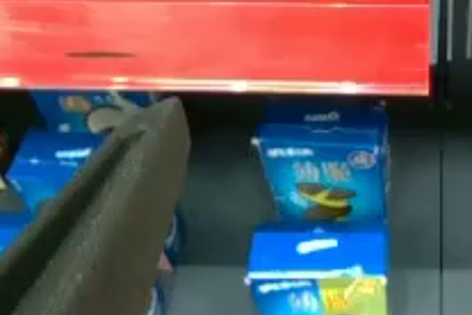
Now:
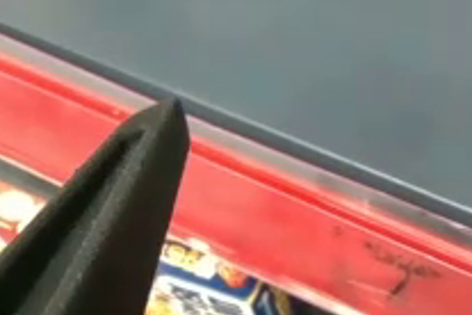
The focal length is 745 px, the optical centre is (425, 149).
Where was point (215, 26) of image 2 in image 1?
out of view
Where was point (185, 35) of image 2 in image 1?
out of view
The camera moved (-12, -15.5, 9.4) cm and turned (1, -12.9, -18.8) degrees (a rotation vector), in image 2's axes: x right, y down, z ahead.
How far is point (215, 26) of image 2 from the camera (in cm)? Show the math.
Match in image 1: out of view, so can't triangulate
Depth ≈ 25.2 cm
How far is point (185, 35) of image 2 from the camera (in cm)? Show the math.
Match in image 1: out of view, so can't triangulate
Depth ≈ 24.9 cm
